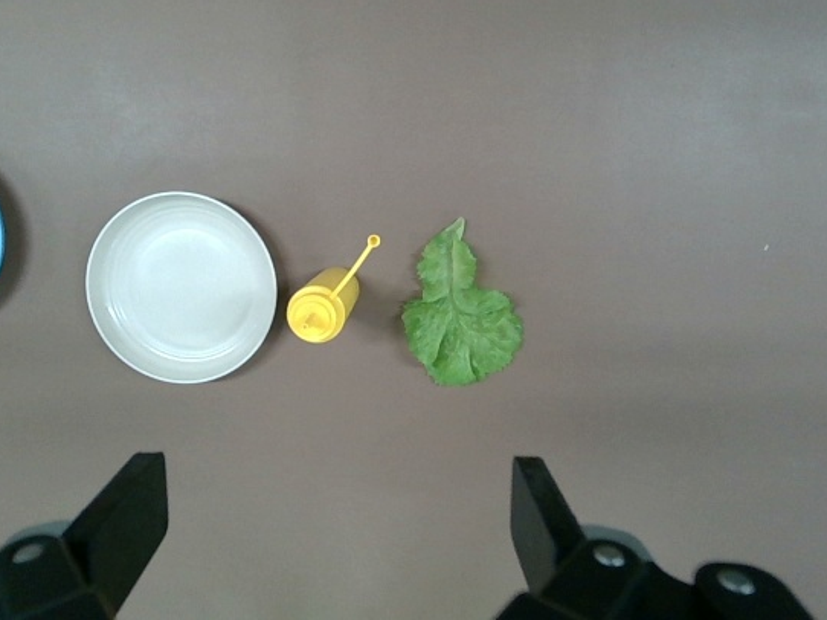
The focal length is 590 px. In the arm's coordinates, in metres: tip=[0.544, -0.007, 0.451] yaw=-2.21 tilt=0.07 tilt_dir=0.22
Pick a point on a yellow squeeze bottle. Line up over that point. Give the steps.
Yellow squeeze bottle: pixel (321, 307)
Where the gripper would land: (391, 281)
Offset right in the image ≈ -0.050 m
Offset up in the image ≈ -0.003 m
Image right, in the arm's axes = (cos(yaw), sin(yaw)) = (cos(-2.21), sin(-2.21)) = (-0.597, -0.803)
Image up, in the arm's axes = (-sin(yaw), cos(yaw)) = (0.803, -0.597)
Move = offset right * image right + offset up * image up = -0.050 * (-0.597, -0.803) + (-0.003) * (0.803, -0.597) = (0.027, 0.042) m
New position = tip + move = (0.544, -0.007) + (0.027, 0.042) = (0.571, 0.035) m
Distance to move = sqrt(0.027^2 + 0.042^2) = 0.050 m
Lined up already (within 0.02 m)? 0.050 >= 0.02, so no
